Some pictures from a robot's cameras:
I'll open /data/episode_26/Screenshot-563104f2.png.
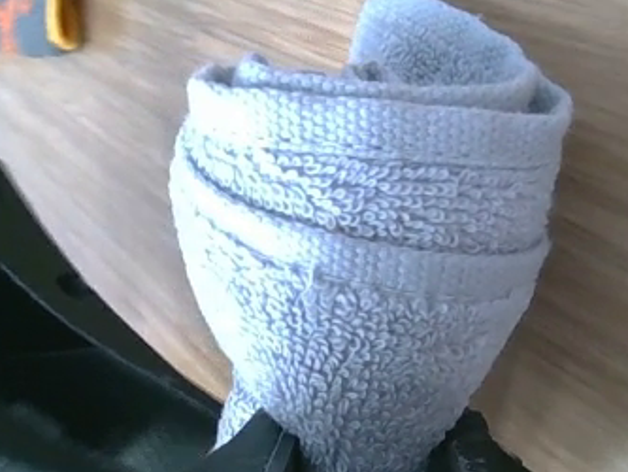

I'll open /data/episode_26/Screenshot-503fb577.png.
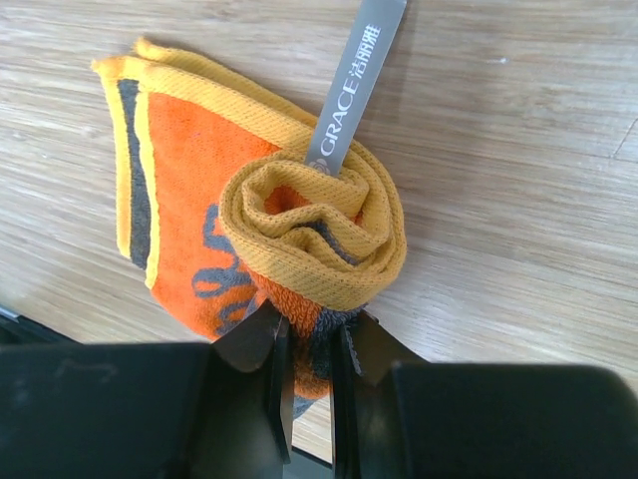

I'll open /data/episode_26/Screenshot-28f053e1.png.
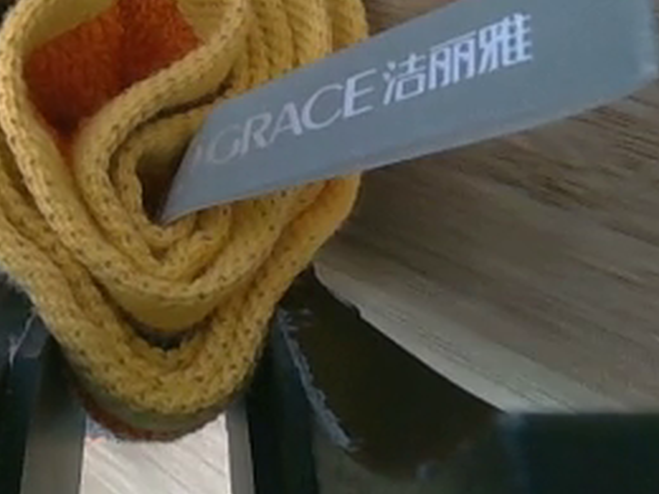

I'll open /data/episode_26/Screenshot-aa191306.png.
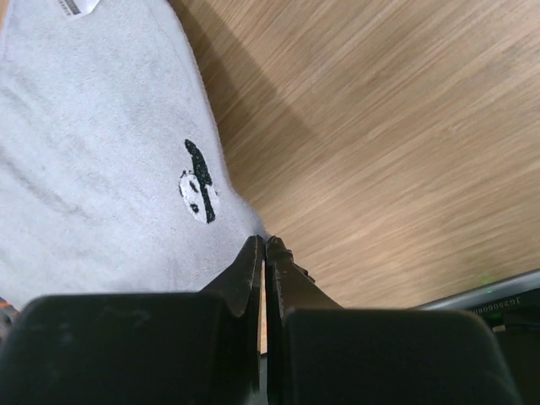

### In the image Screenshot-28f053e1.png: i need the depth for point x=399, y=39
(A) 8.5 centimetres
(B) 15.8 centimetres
A

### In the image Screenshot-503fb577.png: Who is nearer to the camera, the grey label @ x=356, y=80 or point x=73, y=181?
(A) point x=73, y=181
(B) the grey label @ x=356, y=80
B

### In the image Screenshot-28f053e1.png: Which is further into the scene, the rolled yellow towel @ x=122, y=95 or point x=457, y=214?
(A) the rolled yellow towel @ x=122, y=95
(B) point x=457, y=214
B

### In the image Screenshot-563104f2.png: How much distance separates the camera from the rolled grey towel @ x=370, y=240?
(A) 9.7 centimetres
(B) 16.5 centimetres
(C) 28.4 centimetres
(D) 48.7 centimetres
A

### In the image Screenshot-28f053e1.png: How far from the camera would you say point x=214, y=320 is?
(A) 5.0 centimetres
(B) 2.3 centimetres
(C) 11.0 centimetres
C

